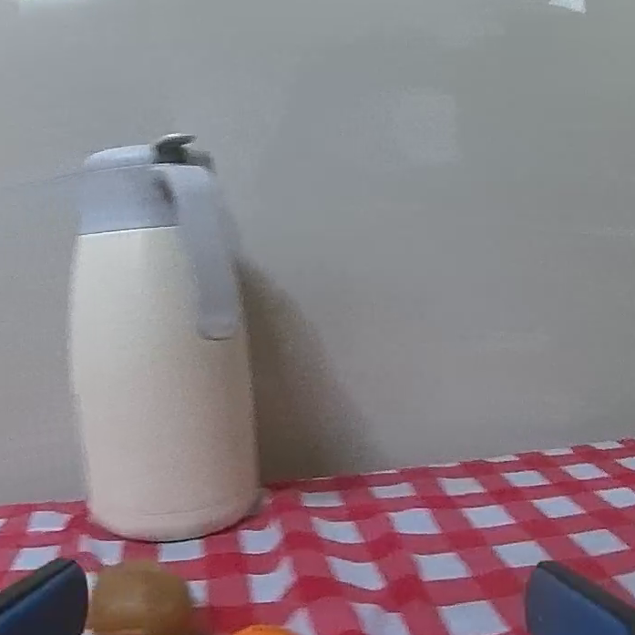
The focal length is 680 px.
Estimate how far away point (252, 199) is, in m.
0.53
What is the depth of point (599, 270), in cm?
58.7
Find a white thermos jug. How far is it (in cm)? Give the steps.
Location: (160, 357)
Edge pixels: (133, 146), (180, 539)
Apparent span = sqrt((180 - 133)^2 + (539 - 146)^2) = 396 px
True span: about 25.4 cm
Depth = focal length * true span / apparent span = 680 * 25.4 / 396 = 43.6 cm
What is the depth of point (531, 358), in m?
0.59
